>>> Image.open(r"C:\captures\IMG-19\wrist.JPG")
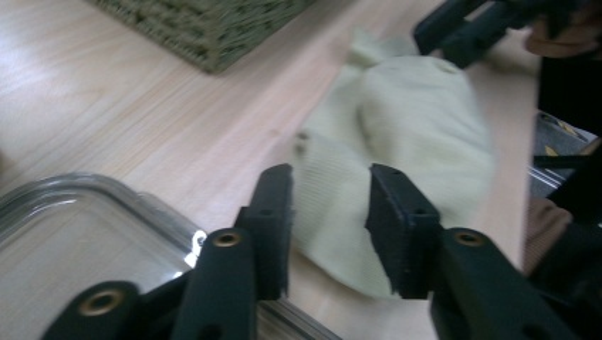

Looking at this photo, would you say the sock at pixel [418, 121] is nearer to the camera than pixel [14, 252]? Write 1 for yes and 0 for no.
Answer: 0
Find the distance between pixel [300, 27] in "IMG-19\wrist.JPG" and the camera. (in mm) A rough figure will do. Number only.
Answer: 234
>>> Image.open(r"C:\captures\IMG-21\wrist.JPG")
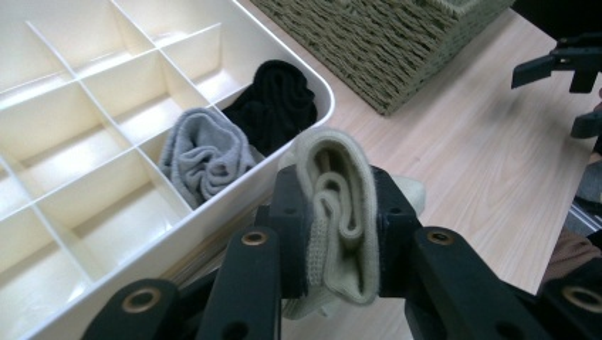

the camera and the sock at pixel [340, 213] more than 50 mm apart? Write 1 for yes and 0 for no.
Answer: 1
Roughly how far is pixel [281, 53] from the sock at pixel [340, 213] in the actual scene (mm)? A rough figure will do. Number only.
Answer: 166
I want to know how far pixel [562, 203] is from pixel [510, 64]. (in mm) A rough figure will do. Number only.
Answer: 208
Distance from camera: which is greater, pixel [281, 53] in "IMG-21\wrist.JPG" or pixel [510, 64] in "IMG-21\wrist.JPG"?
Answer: pixel [510, 64] in "IMG-21\wrist.JPG"
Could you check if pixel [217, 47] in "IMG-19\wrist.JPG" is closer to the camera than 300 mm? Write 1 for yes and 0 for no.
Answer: 1
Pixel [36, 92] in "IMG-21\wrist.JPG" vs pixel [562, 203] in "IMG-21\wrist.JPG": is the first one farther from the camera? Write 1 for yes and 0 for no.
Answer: 0
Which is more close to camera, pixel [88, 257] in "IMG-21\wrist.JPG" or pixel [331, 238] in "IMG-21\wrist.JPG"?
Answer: pixel [331, 238] in "IMG-21\wrist.JPG"
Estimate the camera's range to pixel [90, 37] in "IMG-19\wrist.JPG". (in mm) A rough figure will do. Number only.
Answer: 180
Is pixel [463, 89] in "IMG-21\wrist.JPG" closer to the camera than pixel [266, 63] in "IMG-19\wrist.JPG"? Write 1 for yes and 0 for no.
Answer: 0
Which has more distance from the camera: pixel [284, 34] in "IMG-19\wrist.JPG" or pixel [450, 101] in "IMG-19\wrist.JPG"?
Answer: pixel [284, 34] in "IMG-19\wrist.JPG"
